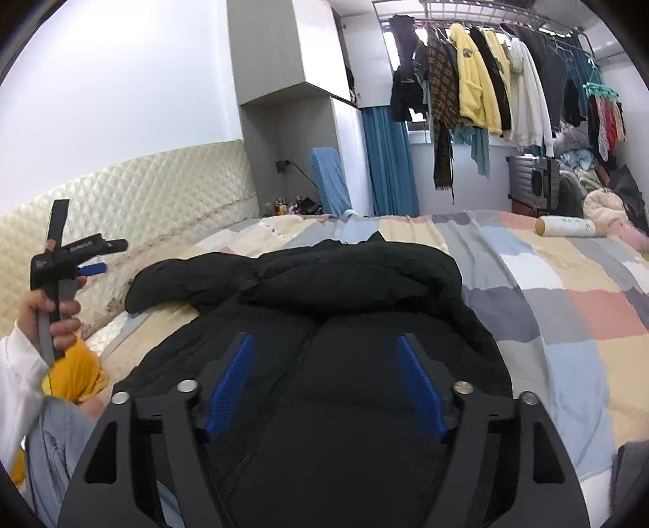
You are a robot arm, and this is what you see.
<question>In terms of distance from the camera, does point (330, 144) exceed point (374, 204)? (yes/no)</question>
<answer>No.</answer>
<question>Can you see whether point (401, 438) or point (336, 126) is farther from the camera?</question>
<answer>Point (336, 126).</answer>
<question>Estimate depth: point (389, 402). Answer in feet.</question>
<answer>Around 0.8 feet.</answer>
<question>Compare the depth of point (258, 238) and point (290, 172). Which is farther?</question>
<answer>Point (290, 172).</answer>
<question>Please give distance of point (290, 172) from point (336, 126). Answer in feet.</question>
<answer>Around 1.5 feet.</answer>
